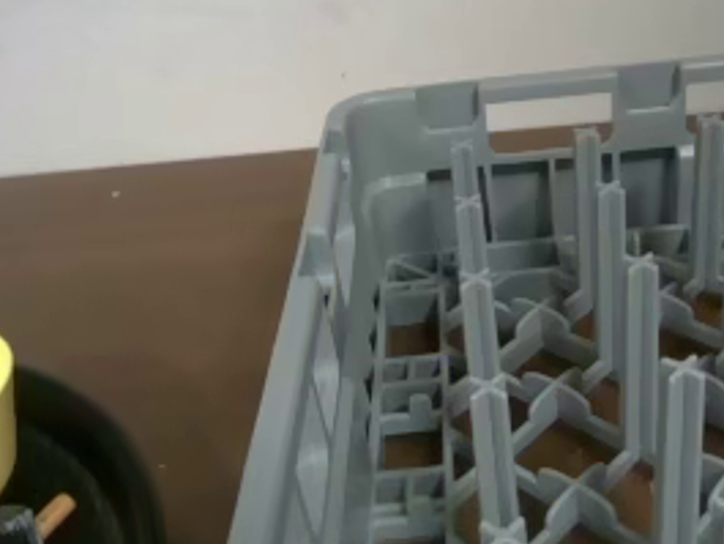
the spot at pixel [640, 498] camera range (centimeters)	31
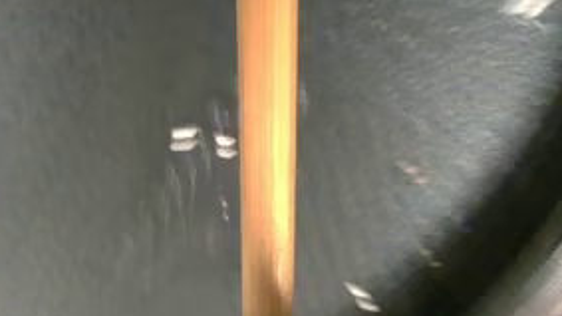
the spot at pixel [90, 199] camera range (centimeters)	17
